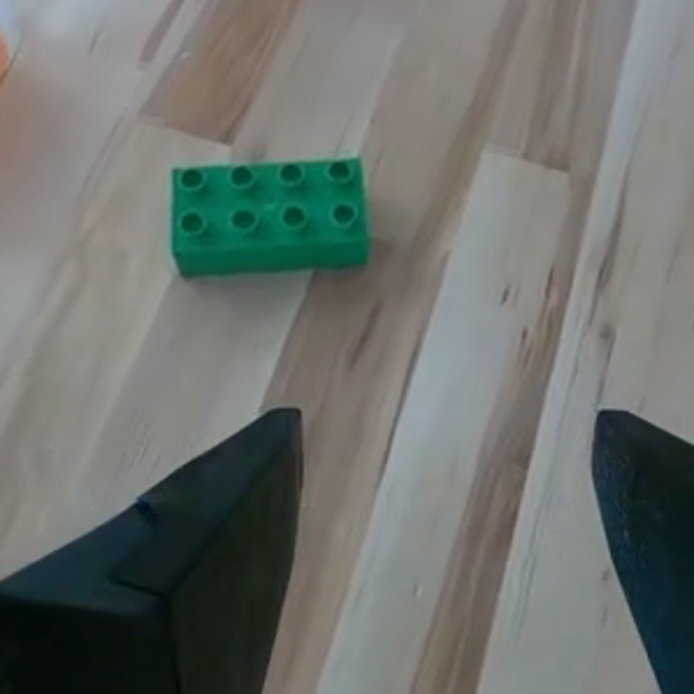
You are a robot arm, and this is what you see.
Measure the width of the green block from the image. Give it in centimetres. Use a full sentence.
Answer: The breadth of the green block is about 3.6 cm.
What's the physical length of the green block, in centimetres? Use a full sentence.
Answer: Physically, the green block is about 6.5 cm in length.
What is the depth value of the green block, in centimetres? Use a full sentence.
Answer: The z-distance from the camera to the green block is 24.8 cm.
